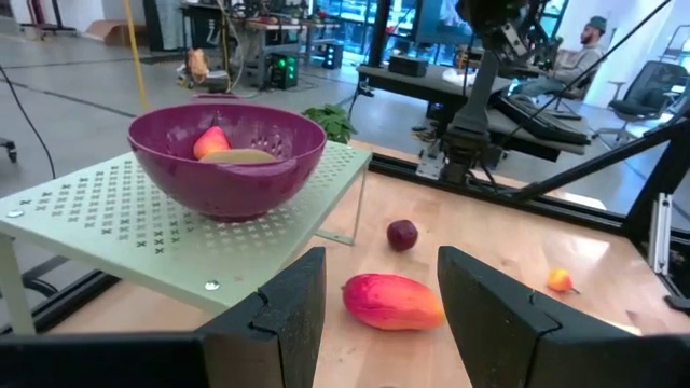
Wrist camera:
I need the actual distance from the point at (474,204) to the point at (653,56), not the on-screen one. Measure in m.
Around 5.25 meters.
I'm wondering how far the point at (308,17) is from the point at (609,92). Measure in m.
They're about 4.44 meters apart.
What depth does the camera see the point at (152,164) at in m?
Depth: 0.22 meters.
